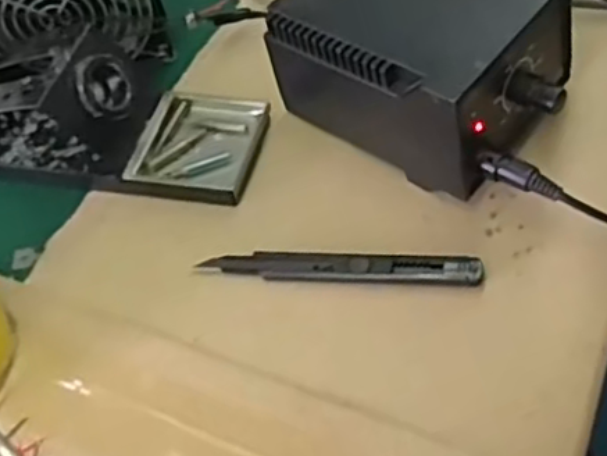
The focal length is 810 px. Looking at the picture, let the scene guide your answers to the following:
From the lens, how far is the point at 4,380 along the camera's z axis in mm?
440

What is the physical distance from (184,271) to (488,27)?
0.689 feet

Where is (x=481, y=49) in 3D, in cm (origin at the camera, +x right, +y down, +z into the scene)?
(9.0, -9.0, 39.5)

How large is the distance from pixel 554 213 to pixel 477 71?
9.9 centimetres

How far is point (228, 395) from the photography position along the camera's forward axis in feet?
1.365

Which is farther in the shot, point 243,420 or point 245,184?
point 245,184

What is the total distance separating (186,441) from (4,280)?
0.147m

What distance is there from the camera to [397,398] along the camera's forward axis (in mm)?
396

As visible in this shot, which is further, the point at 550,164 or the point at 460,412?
the point at 550,164

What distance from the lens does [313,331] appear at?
422 millimetres

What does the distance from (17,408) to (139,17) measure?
241 millimetres

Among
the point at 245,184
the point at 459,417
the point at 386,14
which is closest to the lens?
the point at 459,417

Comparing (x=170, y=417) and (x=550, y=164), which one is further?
(x=550, y=164)

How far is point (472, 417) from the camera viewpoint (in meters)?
0.387

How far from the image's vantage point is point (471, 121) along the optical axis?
40.4 centimetres

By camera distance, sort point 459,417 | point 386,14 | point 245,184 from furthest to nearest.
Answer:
point 245,184, point 386,14, point 459,417

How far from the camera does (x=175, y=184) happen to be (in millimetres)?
477

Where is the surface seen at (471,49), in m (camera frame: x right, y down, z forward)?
(0.085, -0.090, 0.397)

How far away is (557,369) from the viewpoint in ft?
1.291

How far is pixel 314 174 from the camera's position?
473 mm

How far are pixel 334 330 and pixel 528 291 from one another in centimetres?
10.2

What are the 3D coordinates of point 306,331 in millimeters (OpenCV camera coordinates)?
(3, 51, 422)

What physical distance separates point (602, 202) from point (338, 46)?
0.557 feet
